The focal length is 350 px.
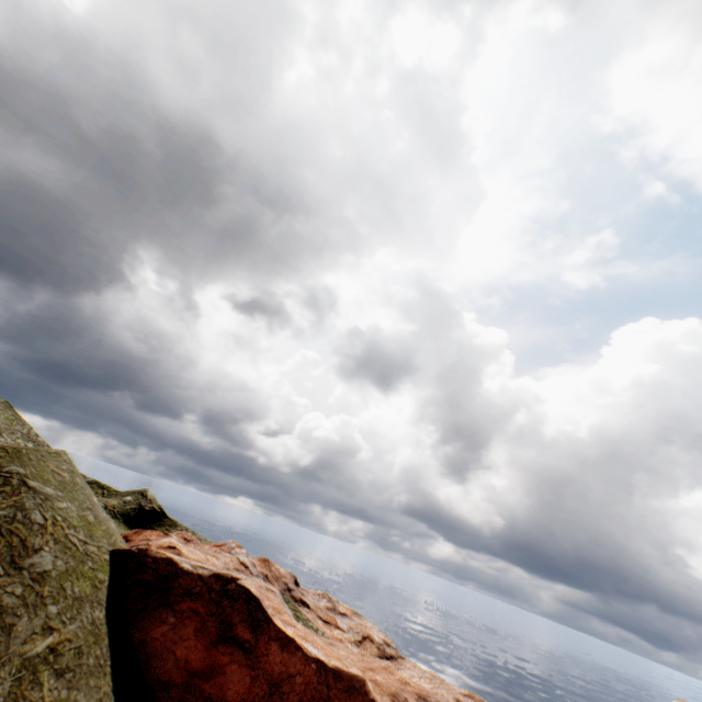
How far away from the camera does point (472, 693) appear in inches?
1485

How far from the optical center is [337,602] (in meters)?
46.1

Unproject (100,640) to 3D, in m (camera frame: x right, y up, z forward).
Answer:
(-14.53, -16.75, 20.34)

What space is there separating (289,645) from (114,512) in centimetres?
2750

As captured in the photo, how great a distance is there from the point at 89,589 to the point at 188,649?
729cm

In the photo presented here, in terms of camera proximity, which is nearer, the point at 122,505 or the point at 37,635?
the point at 37,635

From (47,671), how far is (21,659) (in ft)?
4.63

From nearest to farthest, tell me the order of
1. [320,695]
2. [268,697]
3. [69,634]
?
[69,634] → [268,697] → [320,695]

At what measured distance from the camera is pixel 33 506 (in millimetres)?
22062

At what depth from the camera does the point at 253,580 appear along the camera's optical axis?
114ft

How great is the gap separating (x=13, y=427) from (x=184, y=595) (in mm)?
44311

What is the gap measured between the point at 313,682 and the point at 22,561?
64.3ft

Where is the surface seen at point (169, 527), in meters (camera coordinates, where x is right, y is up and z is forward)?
(-22.22, -21.55, 42.97)

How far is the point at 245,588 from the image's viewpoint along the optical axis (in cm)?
2569

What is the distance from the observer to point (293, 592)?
41.0 metres

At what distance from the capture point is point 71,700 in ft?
56.3

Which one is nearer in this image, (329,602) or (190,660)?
(190,660)

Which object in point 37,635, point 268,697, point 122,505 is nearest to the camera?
point 37,635

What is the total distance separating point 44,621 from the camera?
60.3 ft

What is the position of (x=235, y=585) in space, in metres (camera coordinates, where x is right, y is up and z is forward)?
(-8.45, -17.11, 25.64)

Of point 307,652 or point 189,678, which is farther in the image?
point 307,652

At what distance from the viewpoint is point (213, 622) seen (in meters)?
24.2

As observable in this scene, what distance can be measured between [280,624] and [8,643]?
15.2 meters
